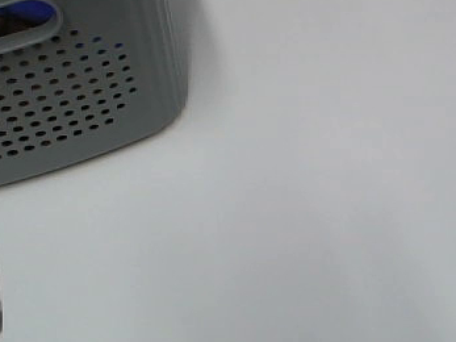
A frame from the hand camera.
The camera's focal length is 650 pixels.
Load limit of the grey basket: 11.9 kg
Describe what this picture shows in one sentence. A grey plastic basket with small holes in its side sits at the upper left of a mostly bare white surface, with something blue visible through its handle opening.
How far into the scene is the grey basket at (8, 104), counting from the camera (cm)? Approximately 37.6 cm.
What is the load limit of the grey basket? The load limit of the grey basket is 11.9 kg.
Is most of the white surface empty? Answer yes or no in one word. Yes
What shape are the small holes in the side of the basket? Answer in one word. Oval
